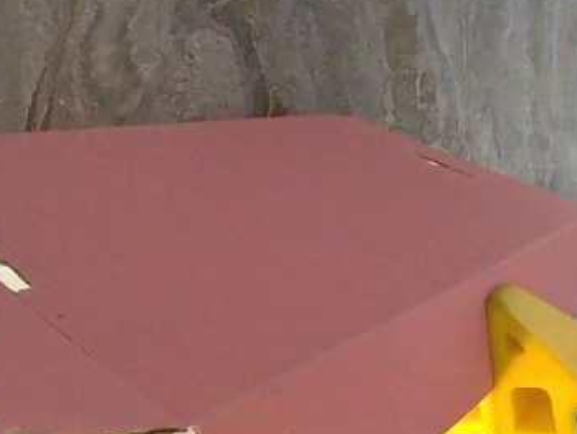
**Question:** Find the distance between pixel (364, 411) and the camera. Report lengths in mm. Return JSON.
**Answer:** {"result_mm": 121}

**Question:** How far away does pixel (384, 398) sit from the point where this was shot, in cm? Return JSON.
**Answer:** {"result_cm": 12.6}

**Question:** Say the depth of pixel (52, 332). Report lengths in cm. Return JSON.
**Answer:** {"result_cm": 10.9}

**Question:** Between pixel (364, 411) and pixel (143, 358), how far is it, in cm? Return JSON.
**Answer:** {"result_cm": 4.3}

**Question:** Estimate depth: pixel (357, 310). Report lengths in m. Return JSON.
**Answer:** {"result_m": 0.133}

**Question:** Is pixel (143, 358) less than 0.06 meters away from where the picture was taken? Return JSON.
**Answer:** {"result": false}

